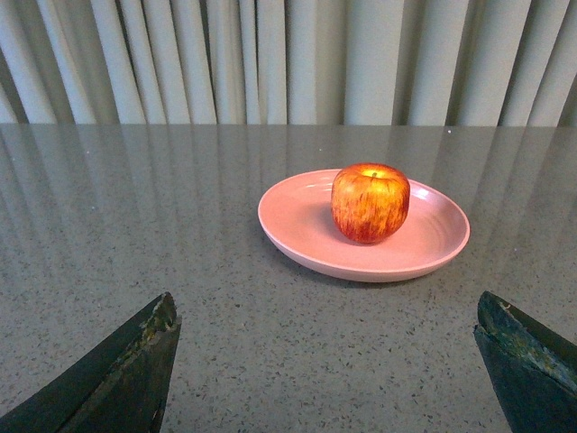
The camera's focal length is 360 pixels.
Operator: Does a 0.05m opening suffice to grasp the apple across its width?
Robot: No
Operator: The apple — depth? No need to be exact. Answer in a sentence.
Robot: The camera is 0.29m from the apple.
